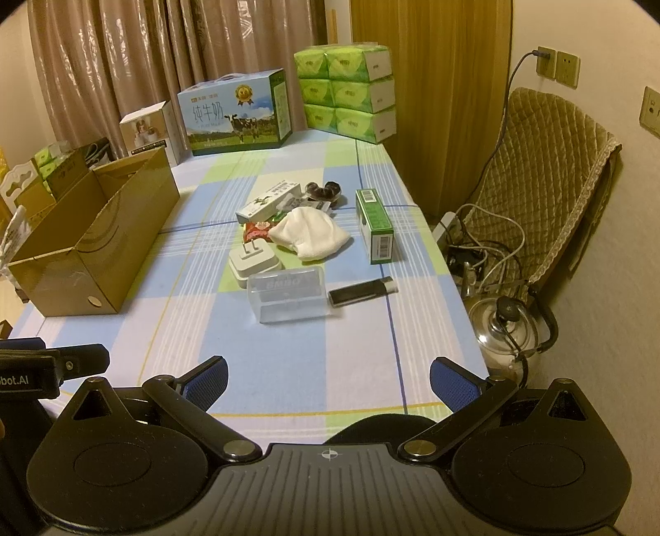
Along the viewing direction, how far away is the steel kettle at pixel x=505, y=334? Close to 478 millimetres.
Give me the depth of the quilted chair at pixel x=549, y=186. It's roughly 596 millimetres from the lens.
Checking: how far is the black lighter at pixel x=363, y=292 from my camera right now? That's 376 millimetres.
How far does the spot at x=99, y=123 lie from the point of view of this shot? It's roughly 1330 millimetres from the lens.
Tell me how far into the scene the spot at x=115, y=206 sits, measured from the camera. Close to 383 millimetres.
